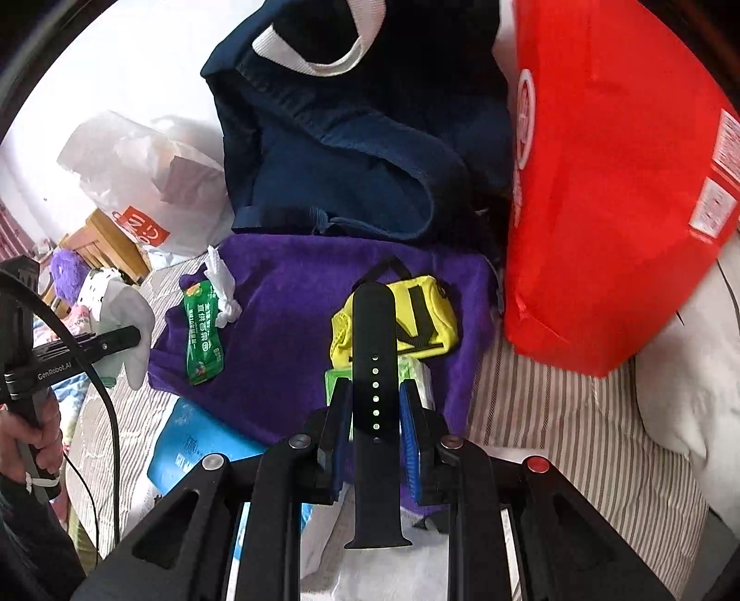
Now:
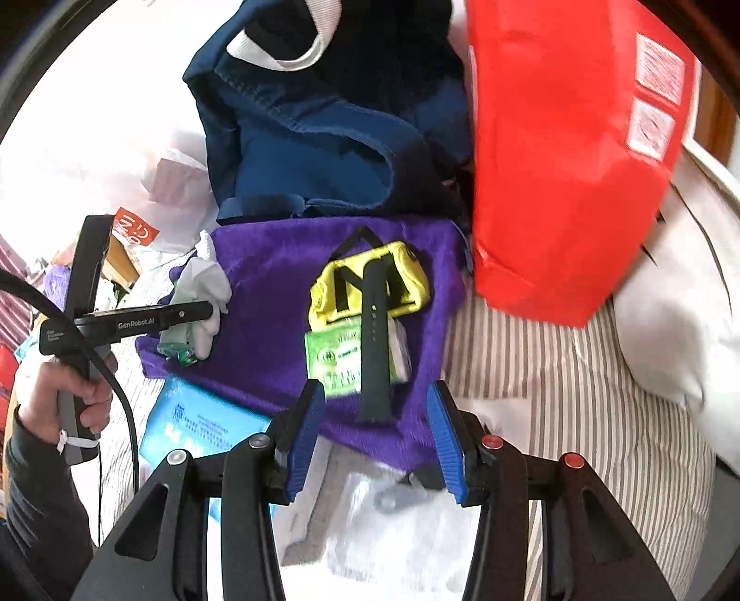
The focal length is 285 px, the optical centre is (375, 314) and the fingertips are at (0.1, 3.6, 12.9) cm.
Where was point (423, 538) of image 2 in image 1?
[433, 576]
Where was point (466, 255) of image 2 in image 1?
[497, 296]
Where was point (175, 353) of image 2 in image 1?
[184, 368]
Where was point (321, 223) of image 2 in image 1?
[345, 243]
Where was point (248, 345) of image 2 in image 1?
[261, 372]
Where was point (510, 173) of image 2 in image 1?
[567, 230]
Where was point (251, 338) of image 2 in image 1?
[265, 364]
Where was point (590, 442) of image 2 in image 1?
[598, 487]
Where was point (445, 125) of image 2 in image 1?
[484, 148]
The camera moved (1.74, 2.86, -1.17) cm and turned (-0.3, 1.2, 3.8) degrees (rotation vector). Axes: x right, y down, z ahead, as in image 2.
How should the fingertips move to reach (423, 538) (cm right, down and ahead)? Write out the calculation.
Same point in image 1: (433, 576)
Lens distortion: too large to triangulate
Depth ≈ 14.8 cm
Right of the camera ≈ 3.2 cm
Down from the camera ≈ 15.3 cm
From the fingertips = (right, down, depth) − fingertips = (3.2, 15.3, 14.8) − (0.1, 3.6, 12.9) = (3.1, 11.7, 1.9) cm
Between the fingers? no
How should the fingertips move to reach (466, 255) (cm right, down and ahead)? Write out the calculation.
Same point in image 1: (497, 296)
Lens distortion: small
Without the rotation = (497, 296) rotated by (0.3, -1.2, -3.8) degrees = (489, 287)
Shift in y = 287 − 255 = 32 px
Pixels from centre = 287 − 314 = -27 px
Depth = (focal length × move down − pixels from centre × move ahead) ÷ shift = (285 × 2.86 − (-27) × (-1.17)) ÷ 32 = (815.1 − 31.59) ÷ 32 = 783.51 ÷ 32 = 24.5 cm
Right of the camera ≈ 8.2 cm
Down from the camera ≈ -5.3 cm
From the fingertips = (right, down, depth) − fingertips = (8.2, -5.3, 24.5) − (0.1, 3.6, 12.9) = (8.1, -8.9, 11.6) cm
Between the fingers? no
